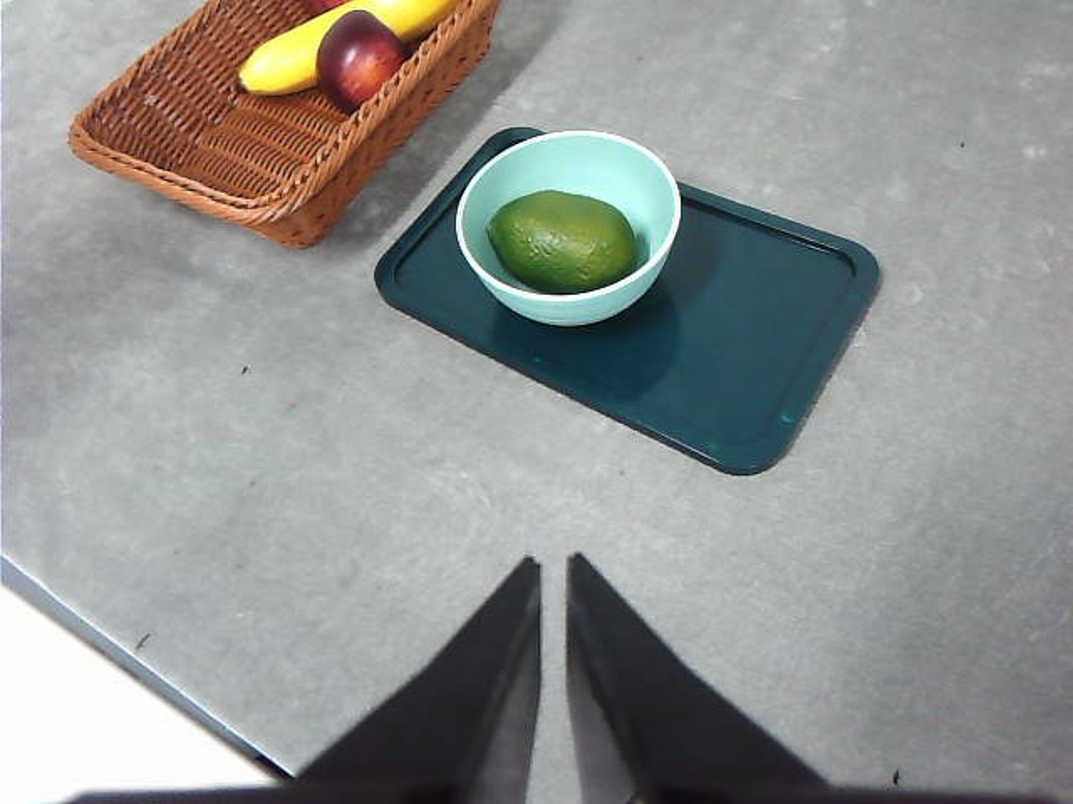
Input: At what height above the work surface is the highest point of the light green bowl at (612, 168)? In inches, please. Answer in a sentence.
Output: Its top is 2.4 in up.
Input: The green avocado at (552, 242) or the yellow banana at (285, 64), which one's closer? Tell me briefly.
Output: Should be the green avocado.
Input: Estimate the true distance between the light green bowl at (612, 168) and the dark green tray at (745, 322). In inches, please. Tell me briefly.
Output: Best guess: 4.6 in.
